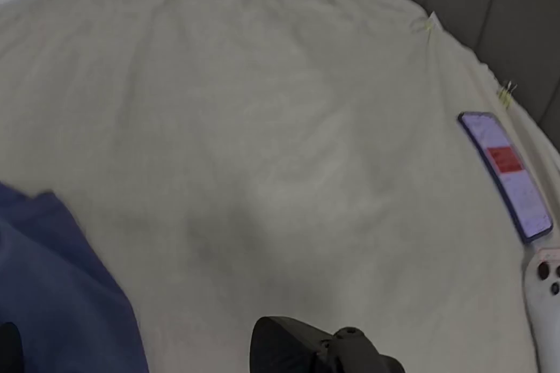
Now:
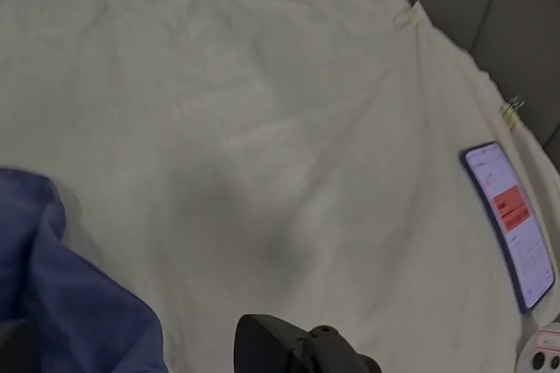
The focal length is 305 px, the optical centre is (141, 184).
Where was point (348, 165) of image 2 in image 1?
[356, 102]
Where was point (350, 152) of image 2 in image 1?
[359, 96]
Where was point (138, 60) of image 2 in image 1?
[203, 31]
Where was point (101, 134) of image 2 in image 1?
[176, 70]
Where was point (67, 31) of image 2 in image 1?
[143, 10]
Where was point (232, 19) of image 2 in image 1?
[276, 12]
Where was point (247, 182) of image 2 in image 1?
[282, 103]
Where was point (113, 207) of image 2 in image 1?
[185, 109]
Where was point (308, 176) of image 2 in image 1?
[326, 105]
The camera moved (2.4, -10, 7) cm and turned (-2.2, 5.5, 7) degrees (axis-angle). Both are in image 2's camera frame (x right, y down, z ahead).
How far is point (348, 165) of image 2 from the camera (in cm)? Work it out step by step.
Match in image 1: (356, 102)
Lens distortion: too large to triangulate
Depth by eye ≈ 19.1 cm
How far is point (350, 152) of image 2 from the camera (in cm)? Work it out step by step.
Match in image 1: (359, 96)
Lens distortion: too large to triangulate
Depth by eye ≈ 19.6 cm
